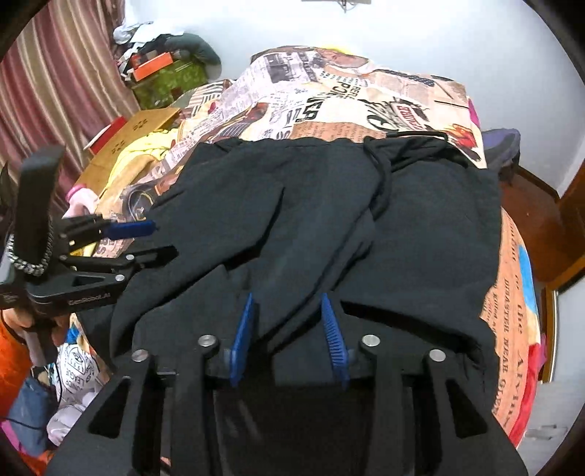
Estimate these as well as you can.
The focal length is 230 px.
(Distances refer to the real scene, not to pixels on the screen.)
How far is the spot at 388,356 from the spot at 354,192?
14.1 centimeters
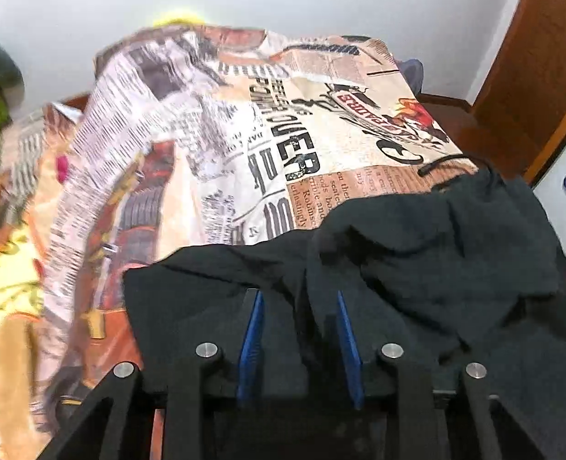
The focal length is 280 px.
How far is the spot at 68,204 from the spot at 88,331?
20.1 centimeters
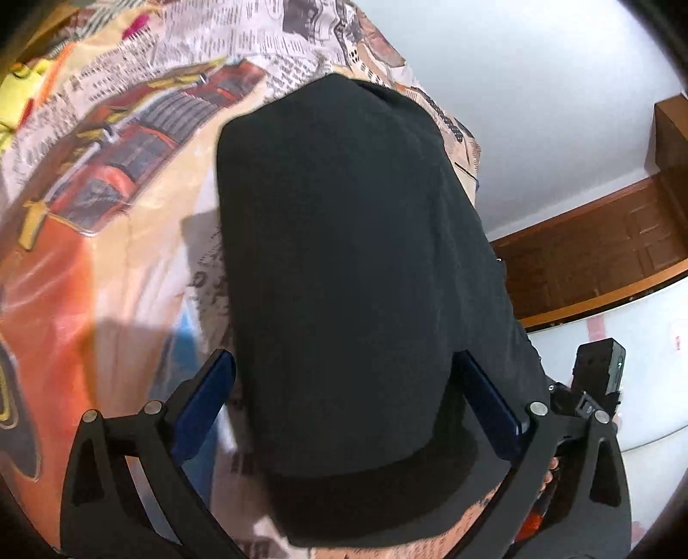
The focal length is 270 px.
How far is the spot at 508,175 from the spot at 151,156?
193.0 centimeters
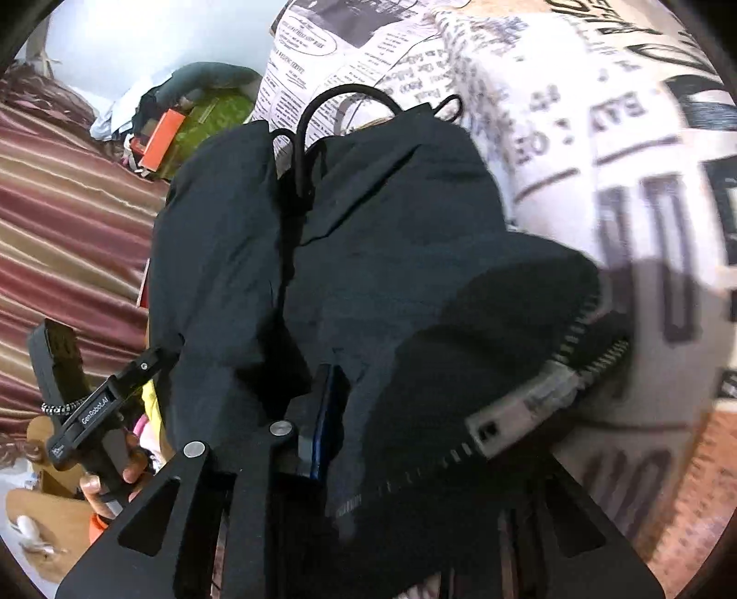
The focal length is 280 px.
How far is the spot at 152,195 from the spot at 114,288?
53.1 centimeters
